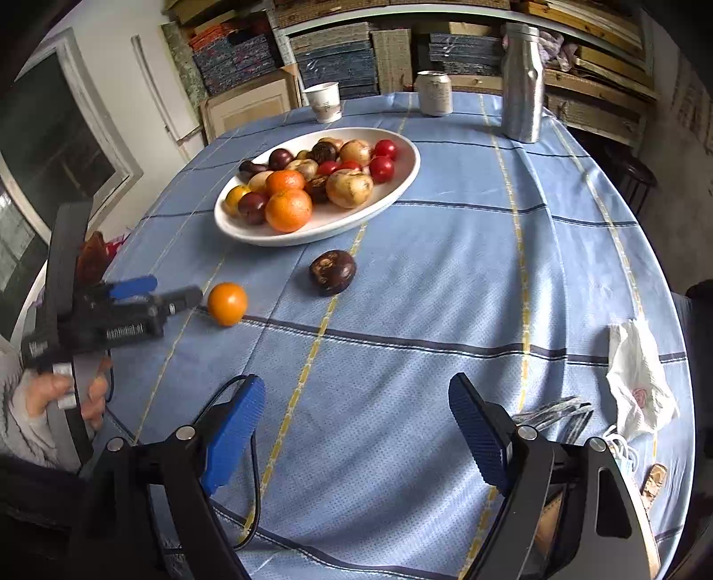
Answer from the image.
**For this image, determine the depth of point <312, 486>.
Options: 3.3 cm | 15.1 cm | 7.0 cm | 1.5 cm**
15.1 cm

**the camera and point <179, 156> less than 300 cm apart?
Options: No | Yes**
Yes

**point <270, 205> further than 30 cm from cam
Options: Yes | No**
No

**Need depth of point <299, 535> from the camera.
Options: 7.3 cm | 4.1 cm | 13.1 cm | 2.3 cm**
13.1 cm

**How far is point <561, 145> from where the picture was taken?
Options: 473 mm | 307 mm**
307 mm

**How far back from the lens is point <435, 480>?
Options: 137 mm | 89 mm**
137 mm

